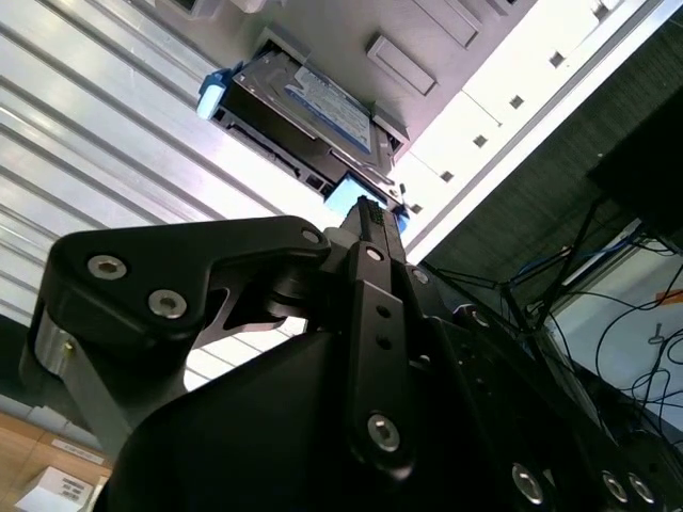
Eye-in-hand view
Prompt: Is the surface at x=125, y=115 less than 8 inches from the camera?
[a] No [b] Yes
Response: a

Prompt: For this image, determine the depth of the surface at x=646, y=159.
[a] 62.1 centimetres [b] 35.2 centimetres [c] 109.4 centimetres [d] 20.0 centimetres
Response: c

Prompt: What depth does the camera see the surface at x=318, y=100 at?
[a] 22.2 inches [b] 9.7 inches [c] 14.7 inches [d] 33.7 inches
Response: b

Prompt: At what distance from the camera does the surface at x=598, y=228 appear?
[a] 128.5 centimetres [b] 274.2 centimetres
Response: a

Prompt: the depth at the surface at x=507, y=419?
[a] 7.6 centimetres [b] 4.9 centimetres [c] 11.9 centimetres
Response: a

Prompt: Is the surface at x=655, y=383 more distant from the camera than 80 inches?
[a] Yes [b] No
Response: b

